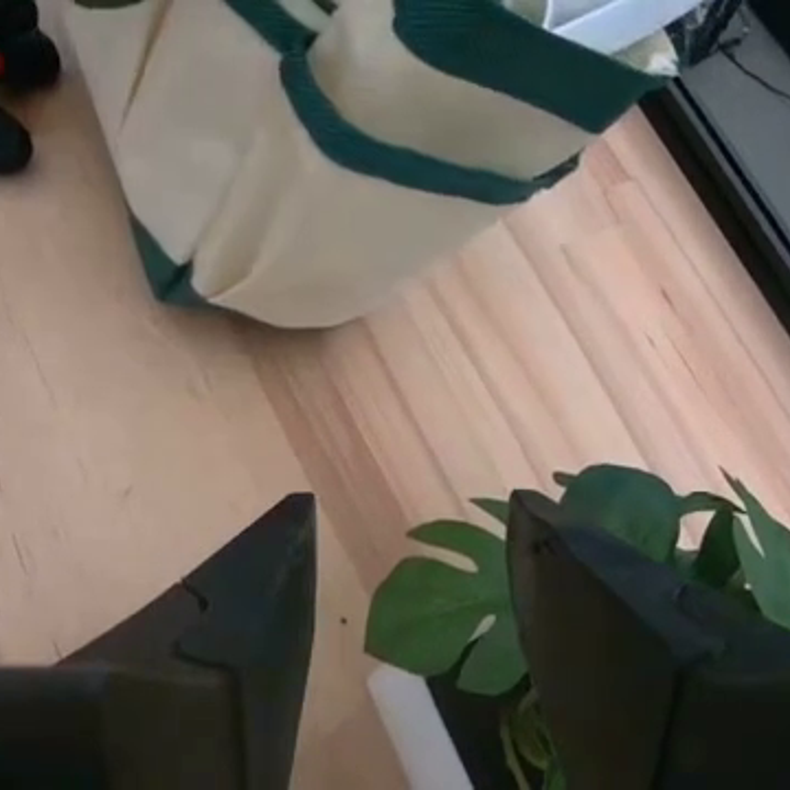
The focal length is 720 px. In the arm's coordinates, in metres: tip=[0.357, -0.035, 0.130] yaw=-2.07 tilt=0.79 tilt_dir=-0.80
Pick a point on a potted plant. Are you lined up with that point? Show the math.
Potted plant: pixel (439, 628)
Spot straight below the gripper: (256, 608)
Offset right in the picture ≈ 0.023 m
Offset up in the picture ≈ -0.013 m
Picture right, in the arm's axes = (cos(yaw), sin(yaw)) = (cos(-2.07), sin(-2.07)) = (-0.479, -0.878)
Picture up, in the arm's axes = (-sin(yaw), cos(yaw)) = (0.878, -0.479)
Move = offset right · picture right + offset up · picture up = 0.023 · (-0.479, -0.878) + (-0.013) · (0.878, -0.479) = (-0.022, -0.014) m
Target = tip + move = (0.357, -0.035) + (-0.022, -0.014) = (0.335, -0.049) m
Distance to move = √((-0.022)² + (-0.014)²) = 0.026 m
Lined up (within 0.02 m)? 0.026 ≥ 0.02, so no
